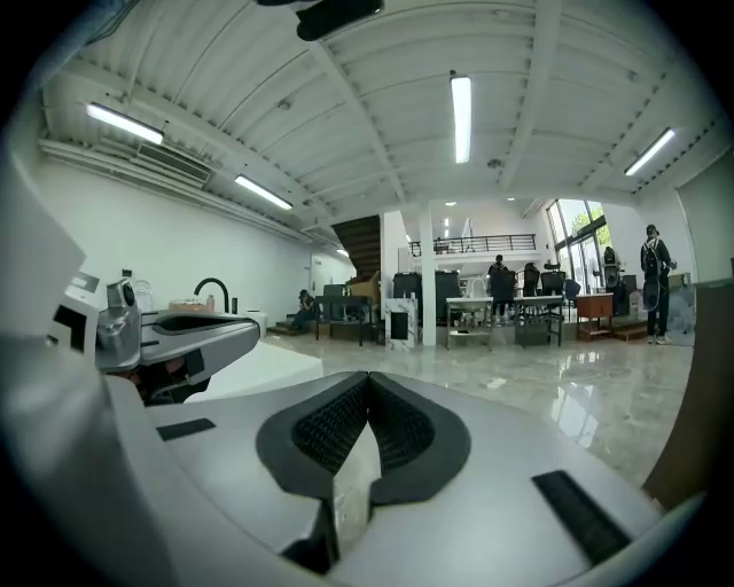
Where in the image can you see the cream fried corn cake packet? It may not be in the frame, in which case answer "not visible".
not visible

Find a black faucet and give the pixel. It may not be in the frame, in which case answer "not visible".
(226, 296)

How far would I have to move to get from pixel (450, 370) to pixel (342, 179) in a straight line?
3.44 m

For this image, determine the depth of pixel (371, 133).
1.75 m

